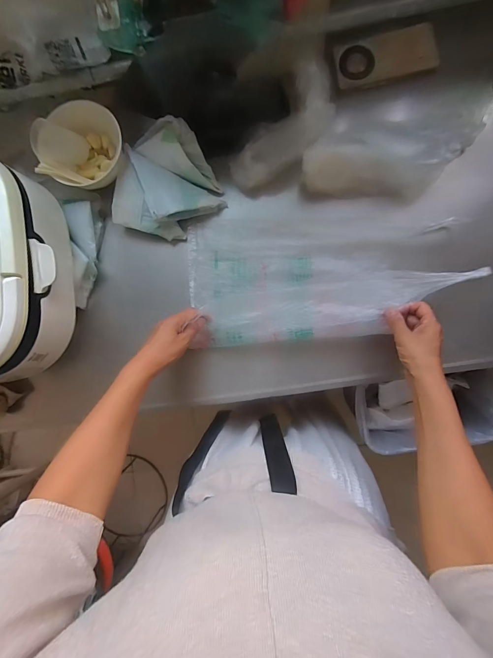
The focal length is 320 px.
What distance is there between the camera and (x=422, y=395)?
0.411 m

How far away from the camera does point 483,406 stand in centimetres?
62.4

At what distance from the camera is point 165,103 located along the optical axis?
0.485m

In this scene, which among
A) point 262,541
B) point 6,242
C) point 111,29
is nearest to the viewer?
point 262,541

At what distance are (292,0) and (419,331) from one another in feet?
1.408

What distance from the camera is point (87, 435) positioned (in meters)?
0.369

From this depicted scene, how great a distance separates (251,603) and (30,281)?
45.8 cm

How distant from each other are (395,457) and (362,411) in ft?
0.337

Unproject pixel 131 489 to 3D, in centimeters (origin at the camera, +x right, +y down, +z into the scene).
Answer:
(-48.9, 68.2, 137.3)

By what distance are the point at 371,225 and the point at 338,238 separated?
0.065 meters

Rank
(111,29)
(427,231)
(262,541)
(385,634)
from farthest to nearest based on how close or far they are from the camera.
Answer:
(427,231), (111,29), (262,541), (385,634)

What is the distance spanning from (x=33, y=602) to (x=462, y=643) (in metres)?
0.276

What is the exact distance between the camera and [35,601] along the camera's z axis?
226 millimetres

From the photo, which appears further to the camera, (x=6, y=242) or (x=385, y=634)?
(x=6, y=242)

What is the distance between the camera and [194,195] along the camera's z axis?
1.754ft

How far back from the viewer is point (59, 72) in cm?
46.0

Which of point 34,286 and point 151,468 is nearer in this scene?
point 34,286

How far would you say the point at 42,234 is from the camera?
0.479 metres

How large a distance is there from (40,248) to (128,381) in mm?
231

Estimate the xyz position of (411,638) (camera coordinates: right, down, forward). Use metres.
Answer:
(0.092, 0.172, 0.181)

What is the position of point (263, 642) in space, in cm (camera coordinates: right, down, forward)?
(0.9, 16.9, 17.5)

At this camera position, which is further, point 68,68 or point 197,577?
point 68,68

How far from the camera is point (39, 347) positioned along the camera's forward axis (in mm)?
476
